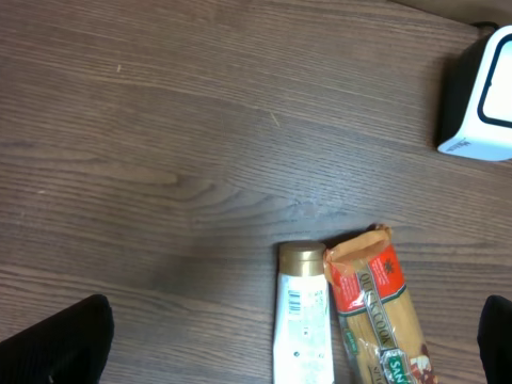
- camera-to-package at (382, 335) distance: 35 cm
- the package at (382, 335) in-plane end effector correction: Right 9 cm, then down 21 cm
